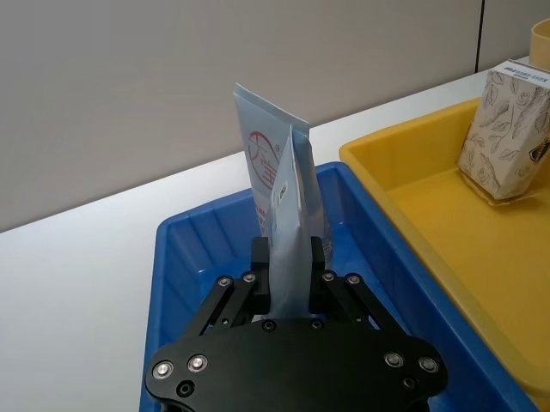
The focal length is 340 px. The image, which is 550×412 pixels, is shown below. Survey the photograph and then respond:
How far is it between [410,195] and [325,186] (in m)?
0.10

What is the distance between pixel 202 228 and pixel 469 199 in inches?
10.20

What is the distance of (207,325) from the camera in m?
0.13

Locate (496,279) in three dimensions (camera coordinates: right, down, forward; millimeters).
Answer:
(174, 57, 262)

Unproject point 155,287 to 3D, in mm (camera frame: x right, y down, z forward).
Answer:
(-87, 59, 248)

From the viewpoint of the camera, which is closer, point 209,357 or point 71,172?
point 209,357

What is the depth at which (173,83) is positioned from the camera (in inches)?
16.89

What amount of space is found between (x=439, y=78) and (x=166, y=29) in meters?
0.41

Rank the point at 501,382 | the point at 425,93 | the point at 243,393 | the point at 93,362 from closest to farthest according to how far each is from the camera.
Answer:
the point at 243,393 < the point at 501,382 < the point at 93,362 < the point at 425,93

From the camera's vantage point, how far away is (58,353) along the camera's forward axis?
0.965ft

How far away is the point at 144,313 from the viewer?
311 mm

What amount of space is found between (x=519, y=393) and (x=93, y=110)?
47.7cm

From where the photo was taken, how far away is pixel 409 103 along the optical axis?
506mm

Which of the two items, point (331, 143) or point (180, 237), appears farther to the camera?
point (331, 143)

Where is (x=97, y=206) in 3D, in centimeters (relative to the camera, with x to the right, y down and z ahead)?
(-24.0, -0.1, 45.8)

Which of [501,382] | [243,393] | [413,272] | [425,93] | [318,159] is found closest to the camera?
[243,393]

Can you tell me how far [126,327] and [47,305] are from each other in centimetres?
10.2

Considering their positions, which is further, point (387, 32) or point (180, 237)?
point (387, 32)

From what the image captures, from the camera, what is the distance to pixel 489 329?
16.7 cm

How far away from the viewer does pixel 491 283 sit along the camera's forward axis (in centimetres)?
25.9

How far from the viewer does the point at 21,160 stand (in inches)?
16.90

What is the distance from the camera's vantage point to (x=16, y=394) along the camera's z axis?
0.886 feet

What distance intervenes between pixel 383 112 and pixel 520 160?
0.25 metres
